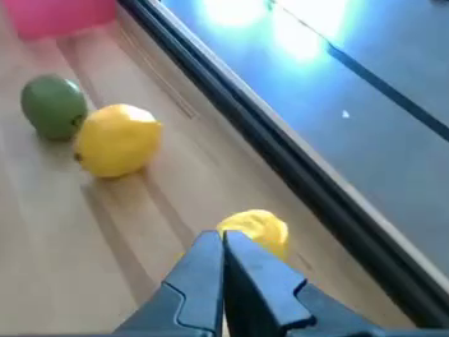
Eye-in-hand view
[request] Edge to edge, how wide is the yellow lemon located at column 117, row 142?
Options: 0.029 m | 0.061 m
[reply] 0.061 m
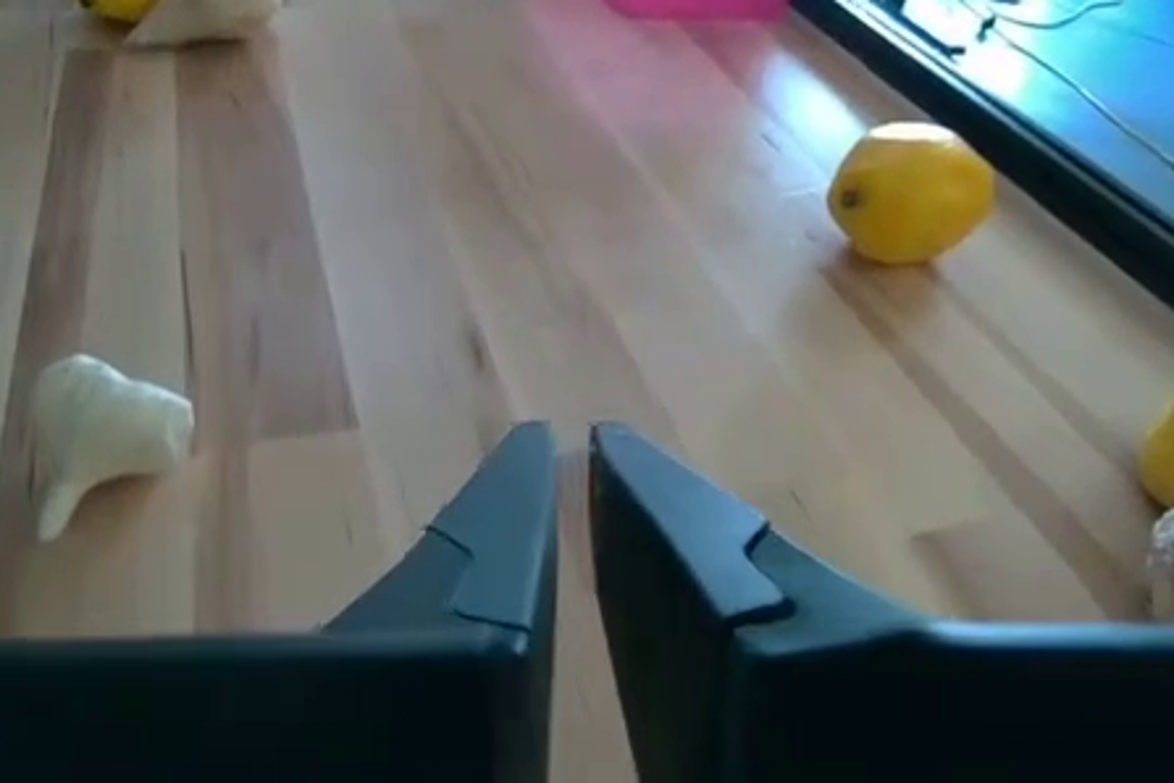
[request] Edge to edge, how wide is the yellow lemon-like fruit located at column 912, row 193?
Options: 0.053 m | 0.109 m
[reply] 0.053 m
